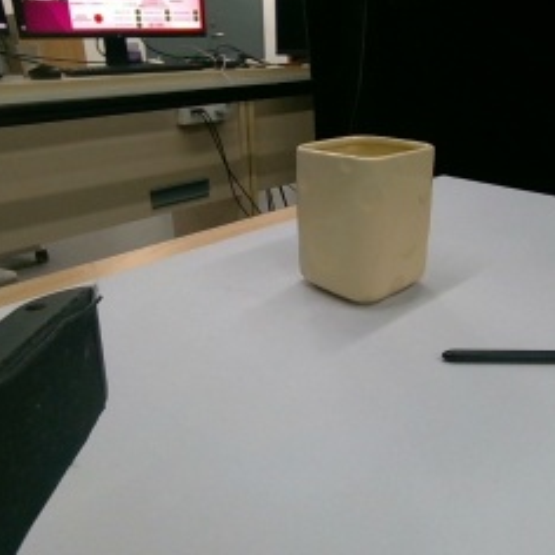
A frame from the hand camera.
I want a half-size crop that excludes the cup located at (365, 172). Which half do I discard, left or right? right
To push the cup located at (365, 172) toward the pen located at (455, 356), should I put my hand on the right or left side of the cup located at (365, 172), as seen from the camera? left
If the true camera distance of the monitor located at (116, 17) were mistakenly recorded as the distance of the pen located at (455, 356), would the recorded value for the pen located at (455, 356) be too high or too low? too high
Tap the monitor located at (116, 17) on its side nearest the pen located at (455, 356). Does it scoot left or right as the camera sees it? left
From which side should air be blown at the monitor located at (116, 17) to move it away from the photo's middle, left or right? right
